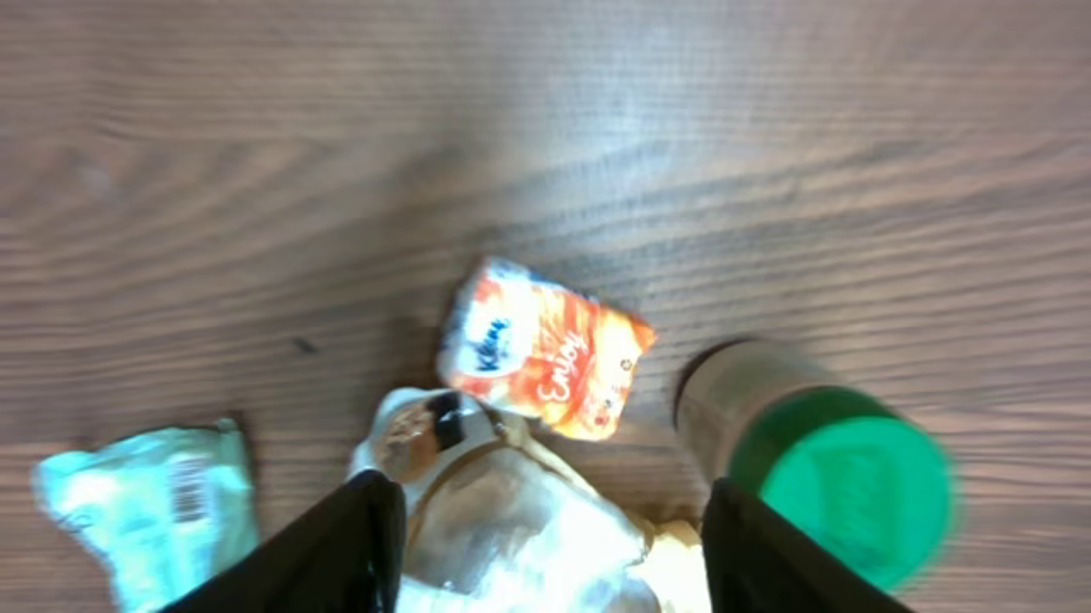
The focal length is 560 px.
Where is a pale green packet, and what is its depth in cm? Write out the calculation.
Position in the image: (149, 496)
Edge pixels: (76, 539), (250, 497)
Span in pixels = √((250 - 76)² + (539 - 497)²) = 179 px
Actual span ≈ 7.1 cm
Depth = focal length · actual span / span in pixels = 560 · 7.1 / 179 = 22.2 cm
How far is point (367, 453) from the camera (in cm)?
21.9
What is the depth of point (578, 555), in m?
0.21
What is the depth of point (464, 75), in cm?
21.5
